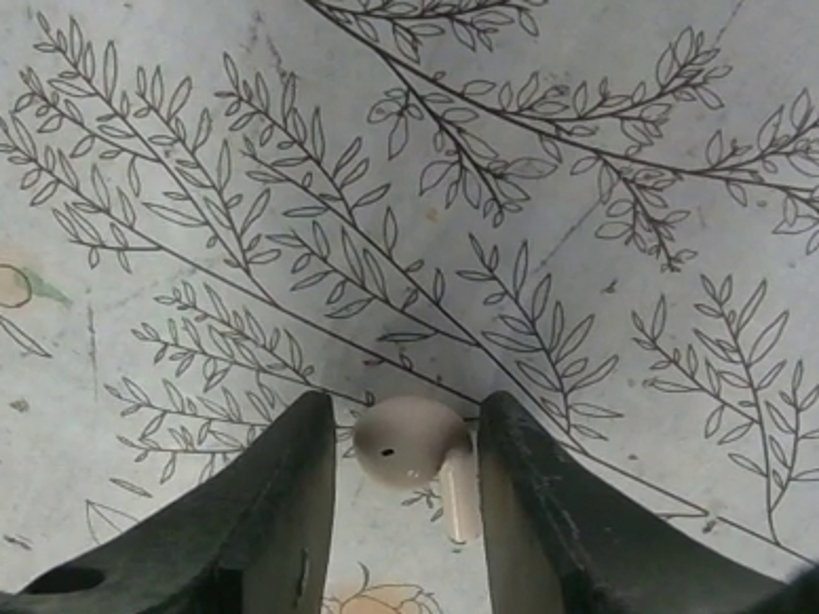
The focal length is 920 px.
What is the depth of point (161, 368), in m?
0.155
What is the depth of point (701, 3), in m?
0.123
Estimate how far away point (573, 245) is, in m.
0.139
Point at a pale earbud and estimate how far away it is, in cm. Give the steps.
Location: (410, 435)
Edges: (411, 486), (461, 421)
Span in pixels = sqrt((461 - 411)^2 + (486 - 421)^2) = 82 px
Physical span: about 1.4 cm
Distance from the camera = focal length * physical span / span in pixels = 920 * 1.4 / 82 = 15.7 cm
